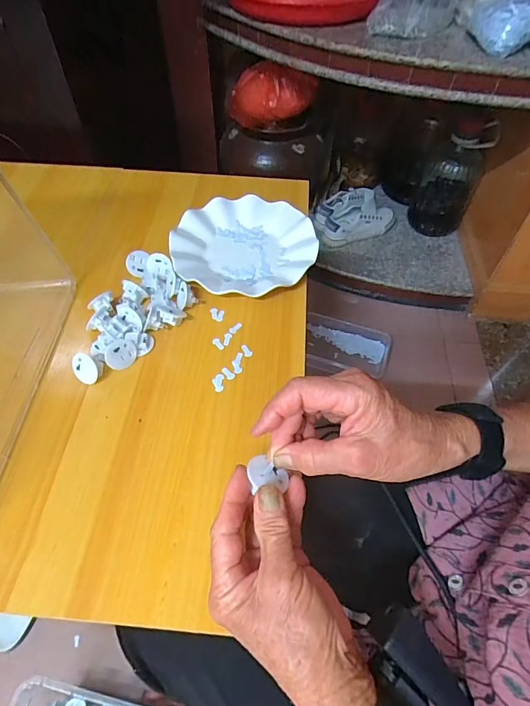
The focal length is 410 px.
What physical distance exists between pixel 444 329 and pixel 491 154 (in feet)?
1.505

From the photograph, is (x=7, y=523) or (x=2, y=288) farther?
(x=2, y=288)

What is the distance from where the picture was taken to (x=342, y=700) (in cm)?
23.1

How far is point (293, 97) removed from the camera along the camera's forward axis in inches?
39.79

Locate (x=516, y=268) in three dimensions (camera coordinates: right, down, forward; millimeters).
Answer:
(621, -208, 1016)

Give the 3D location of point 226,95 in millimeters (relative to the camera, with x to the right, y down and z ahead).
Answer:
(-105, -700, 1118)

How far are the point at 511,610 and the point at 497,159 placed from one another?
3.676 feet

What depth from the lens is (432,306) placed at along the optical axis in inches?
46.98

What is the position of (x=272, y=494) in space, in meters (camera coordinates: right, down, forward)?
(0.005, 0.096, 0.279)

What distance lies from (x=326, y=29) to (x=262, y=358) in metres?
0.763

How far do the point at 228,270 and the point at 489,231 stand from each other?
1.051 metres

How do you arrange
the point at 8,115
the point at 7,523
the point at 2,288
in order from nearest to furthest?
the point at 7,523 → the point at 2,288 → the point at 8,115

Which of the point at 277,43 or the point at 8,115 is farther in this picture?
the point at 277,43

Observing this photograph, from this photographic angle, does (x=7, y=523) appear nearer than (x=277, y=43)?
Yes

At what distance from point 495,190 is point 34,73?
1091 millimetres

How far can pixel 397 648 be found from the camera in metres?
0.256

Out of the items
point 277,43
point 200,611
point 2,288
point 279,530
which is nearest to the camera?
point 279,530

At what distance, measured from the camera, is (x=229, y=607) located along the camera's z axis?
0.845 feet

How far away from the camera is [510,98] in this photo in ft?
2.414

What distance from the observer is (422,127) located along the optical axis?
3.760 ft

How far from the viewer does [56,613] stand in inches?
11.99

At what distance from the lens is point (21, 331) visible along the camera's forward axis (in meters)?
0.461

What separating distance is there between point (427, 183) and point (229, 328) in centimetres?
101.6
